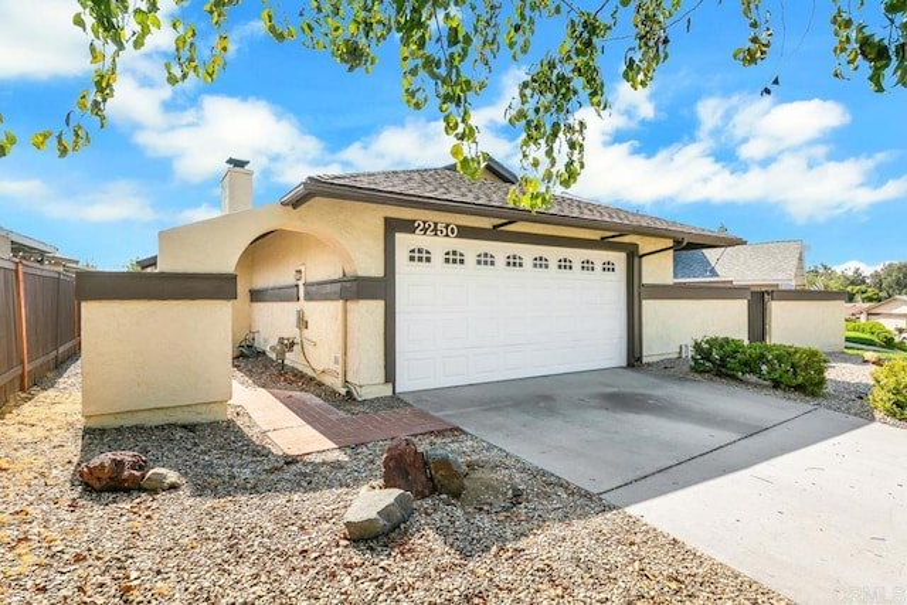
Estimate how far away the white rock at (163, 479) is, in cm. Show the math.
Edges: (140, 481), (182, 481)
True span ≈ 34.8 cm
Apparent span = 182 − 140 = 42 px
Focal length ≈ 450 px
Distance from the camera = focal length × true span / apparent span = 450 × 34.8 / 42 = 372.9 cm
